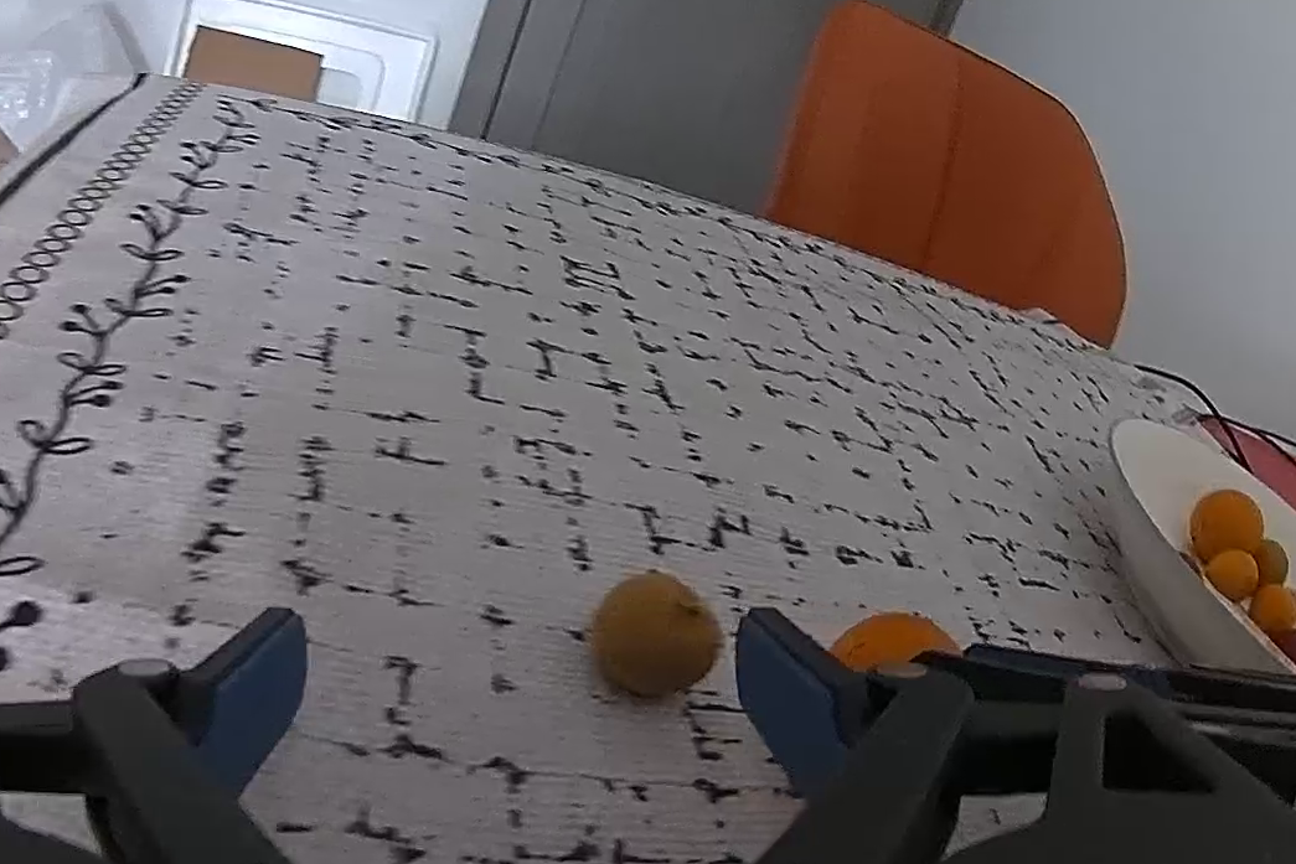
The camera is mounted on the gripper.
Question: What's the spatial distance between the small brownish-yellow fruit @ (x=655, y=637) and the smaller brownish-orange fruit @ (x=1227, y=520)?
1: 7.6 cm 2: 32.5 cm 3: 15.7 cm 4: 3.7 cm
Answer: 2: 32.5 cm

Question: Does the small brownish-yellow fruit @ (x=655, y=637) measure less than 1.1 cm from side to side?
1: No 2: Yes
Answer: 1: No

Question: I'd like the distance from the camera to the smaller brownish-orange fruit @ (x=1227, y=520).
1: 32.9 cm 2: 61.7 cm
Answer: 1: 32.9 cm

